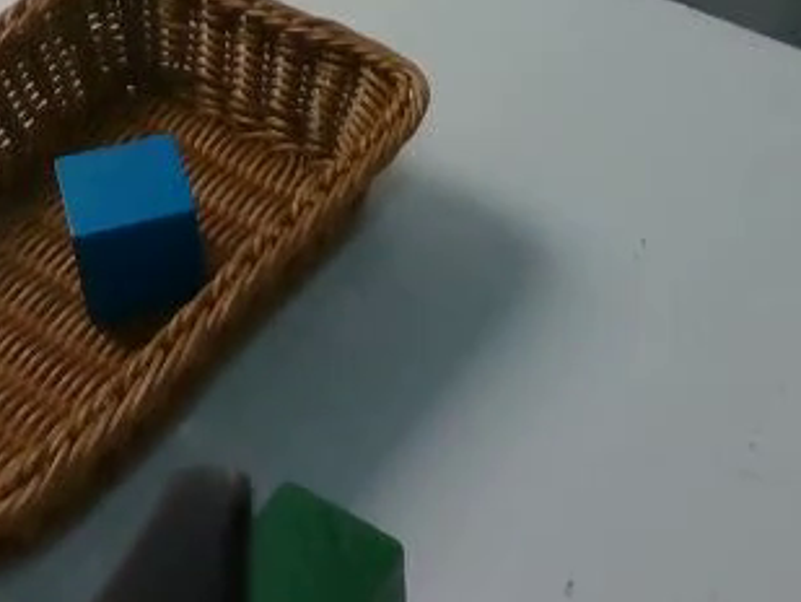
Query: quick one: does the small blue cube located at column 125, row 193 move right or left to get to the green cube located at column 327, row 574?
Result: right
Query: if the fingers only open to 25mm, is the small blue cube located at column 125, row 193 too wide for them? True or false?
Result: true
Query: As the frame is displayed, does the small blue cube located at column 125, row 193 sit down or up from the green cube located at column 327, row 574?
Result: up
